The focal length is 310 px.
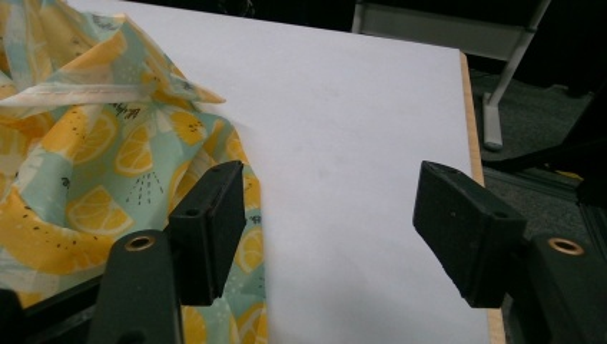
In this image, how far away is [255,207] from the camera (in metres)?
0.188

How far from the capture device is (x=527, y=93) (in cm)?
169.4

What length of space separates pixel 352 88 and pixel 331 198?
14.8 cm

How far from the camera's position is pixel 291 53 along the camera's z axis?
364 mm

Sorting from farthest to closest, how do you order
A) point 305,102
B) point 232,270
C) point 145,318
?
point 305,102
point 232,270
point 145,318

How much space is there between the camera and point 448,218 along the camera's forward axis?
8.1cm

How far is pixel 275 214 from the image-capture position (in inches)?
7.54

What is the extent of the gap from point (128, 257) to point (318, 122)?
21.5cm

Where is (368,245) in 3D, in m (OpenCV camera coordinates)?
(0.037, 0.042, 0.176)

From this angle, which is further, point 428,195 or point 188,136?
point 188,136

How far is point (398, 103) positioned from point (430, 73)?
0.081 m

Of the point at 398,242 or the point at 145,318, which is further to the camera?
the point at 398,242

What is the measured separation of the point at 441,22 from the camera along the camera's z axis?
57.01 inches

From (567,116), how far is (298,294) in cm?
193.4

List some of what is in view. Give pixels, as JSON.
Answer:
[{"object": "bag", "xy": [92, 159]}]

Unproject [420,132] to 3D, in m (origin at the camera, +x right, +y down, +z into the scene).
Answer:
(0.096, -0.032, 0.255)

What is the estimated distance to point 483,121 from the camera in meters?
1.441

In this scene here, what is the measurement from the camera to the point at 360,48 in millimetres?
381
